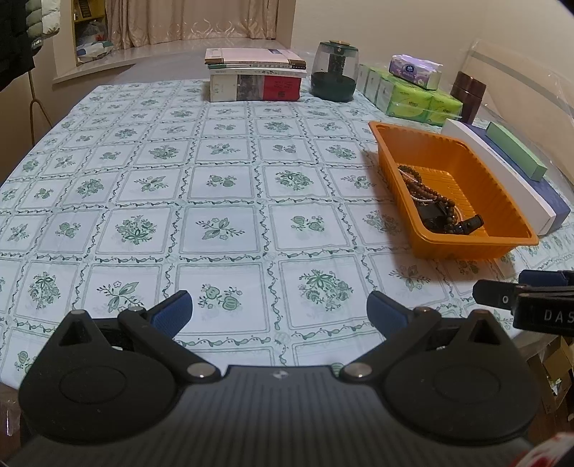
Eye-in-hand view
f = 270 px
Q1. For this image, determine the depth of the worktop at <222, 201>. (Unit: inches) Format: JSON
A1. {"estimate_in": 12.5}

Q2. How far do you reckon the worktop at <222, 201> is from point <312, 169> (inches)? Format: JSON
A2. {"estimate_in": 5.8}

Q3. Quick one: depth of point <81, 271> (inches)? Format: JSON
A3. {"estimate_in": 8.7}

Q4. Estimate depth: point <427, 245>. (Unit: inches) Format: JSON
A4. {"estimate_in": 9.9}

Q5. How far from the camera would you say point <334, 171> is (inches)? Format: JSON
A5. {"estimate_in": 15.3}

